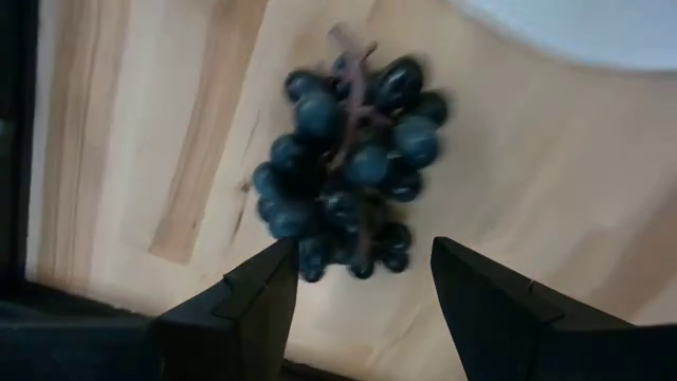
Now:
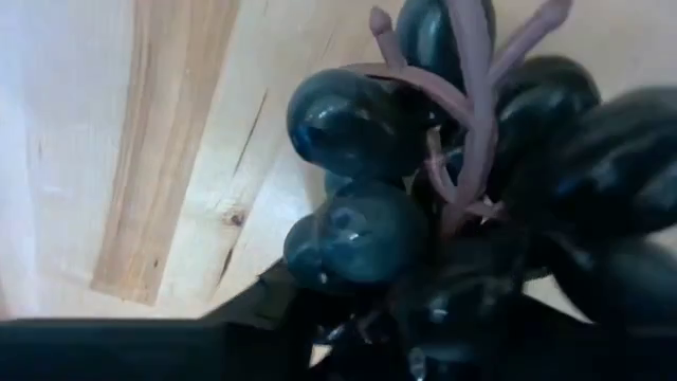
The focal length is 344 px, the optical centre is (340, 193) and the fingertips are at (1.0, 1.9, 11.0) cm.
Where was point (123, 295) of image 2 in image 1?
[168, 255]
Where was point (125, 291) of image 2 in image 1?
[170, 252]
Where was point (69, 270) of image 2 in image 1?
[138, 236]
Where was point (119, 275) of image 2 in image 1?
[169, 237]
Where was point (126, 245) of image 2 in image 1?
[177, 212]
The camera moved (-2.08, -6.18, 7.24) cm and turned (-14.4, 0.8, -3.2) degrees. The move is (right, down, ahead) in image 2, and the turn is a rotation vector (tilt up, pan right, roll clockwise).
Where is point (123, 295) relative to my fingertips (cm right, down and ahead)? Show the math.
In image 1: (168, 255)
Lens distortion: small
With the camera's turn undone = (168, 255) rotated by (14.4, -0.8, 3.2) degrees = (163, 158)
Disparity in y = 158 - 295 = -137 px
Pixels from centre = 158 - 193 = -35 px
Depth = (focal length × move down - pixels from centre × move ahead) / disparity = (344 × (-6.18) - (-35) × 7.24) / (-137) = (-2125.92 - (-253.4)) / (-137) = -1872.52 / (-137) = 13.7 cm
Right of the camera ≈ -8.8 cm
Down from the camera ≈ 4.1 cm
From the fingertips = (right, down, depth) - fingertips = (-8.8, 4.1, 13.7) - (1.0, 1.9, 11.0) = (-9.8, 2.2, 2.7) cm
Would the fingertips close on that exact spot? no
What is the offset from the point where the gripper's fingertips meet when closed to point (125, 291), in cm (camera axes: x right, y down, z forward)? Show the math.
In image 1: (170, 252)
Lens distortion: small
With the camera's turn undone = (170, 252) rotated by (14.4, -0.8, 3.2) degrees = (165, 155)
Disparity in y = 155 - 291 = -136 px
Pixels from centre = 155 - 193 = -38 px
Depth = (focal length × move down - pixels from centre × move ahead) / disparity = (344 × (-6.18) - (-38) × 7.24) / (-136) = (-2125.92 - (-275.12)) / (-136) = -1850.8 / (-136) = 13.6 cm
Right of the camera ≈ -8.6 cm
Down from the camera ≈ 4.0 cm
From the fingertips = (right, down, depth) - fingertips = (-8.6, 4.0, 13.6) - (1.0, 1.9, 11.0) = (-9.6, 2.1, 2.6) cm
Would the fingertips close on that exact spot? no
